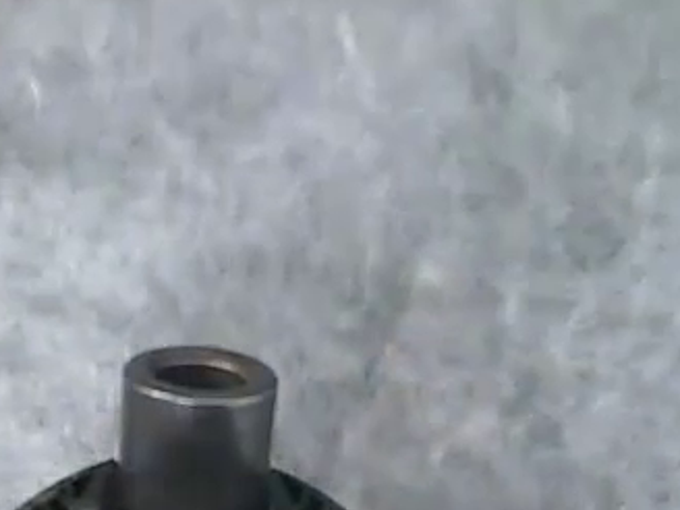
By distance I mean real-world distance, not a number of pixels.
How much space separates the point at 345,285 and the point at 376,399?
1.8 centimetres

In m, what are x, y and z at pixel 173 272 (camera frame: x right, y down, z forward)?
(-0.025, 0.002, 0.138)

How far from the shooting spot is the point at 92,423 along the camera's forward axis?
0.136 m

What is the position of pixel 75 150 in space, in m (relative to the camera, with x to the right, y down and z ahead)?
(-0.039, -0.016, 0.136)

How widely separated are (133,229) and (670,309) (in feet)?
0.264

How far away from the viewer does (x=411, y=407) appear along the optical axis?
14.2 cm

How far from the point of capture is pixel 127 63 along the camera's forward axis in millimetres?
137

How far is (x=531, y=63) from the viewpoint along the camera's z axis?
0.474ft

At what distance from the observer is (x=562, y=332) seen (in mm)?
145

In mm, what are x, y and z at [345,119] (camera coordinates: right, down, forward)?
(1, -20, 141)

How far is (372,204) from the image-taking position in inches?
5.57

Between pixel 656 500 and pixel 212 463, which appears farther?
pixel 656 500

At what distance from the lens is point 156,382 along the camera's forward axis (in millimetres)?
107

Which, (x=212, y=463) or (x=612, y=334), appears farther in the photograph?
(x=612, y=334)

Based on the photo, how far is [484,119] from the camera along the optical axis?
0.144 metres

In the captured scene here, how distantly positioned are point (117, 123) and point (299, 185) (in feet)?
0.093

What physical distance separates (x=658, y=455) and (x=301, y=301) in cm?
5.8

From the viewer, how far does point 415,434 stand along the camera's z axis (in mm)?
142

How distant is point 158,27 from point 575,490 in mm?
92
